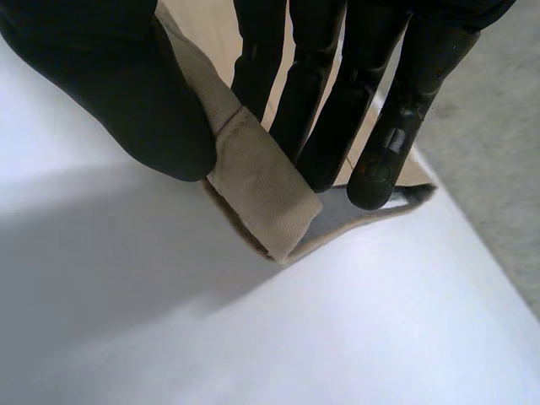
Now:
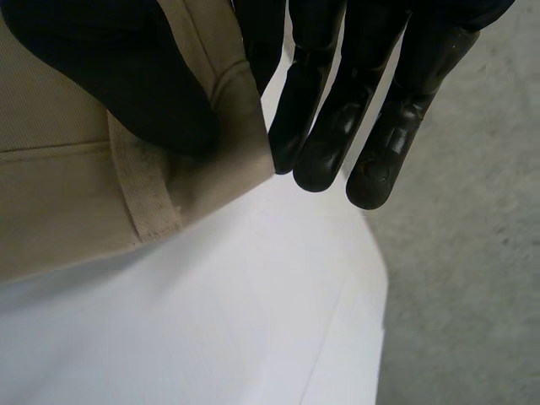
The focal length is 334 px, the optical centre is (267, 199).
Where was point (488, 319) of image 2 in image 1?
out of view
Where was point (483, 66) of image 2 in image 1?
out of view
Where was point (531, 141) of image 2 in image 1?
out of view
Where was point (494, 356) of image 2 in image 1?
out of view
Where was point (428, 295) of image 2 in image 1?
out of view
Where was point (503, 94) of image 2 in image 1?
out of view
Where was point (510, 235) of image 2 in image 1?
out of view
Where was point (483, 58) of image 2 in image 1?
out of view
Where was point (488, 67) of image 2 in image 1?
out of view
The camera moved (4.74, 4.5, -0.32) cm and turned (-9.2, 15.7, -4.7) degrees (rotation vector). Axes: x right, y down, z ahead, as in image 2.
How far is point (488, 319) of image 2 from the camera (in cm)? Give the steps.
Same point in image 1: out of view, so can't triangulate
Depth ≈ 62.6 cm
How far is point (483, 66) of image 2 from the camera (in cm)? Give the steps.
Same point in image 1: out of view, so can't triangulate
Depth ≈ 50.0 cm
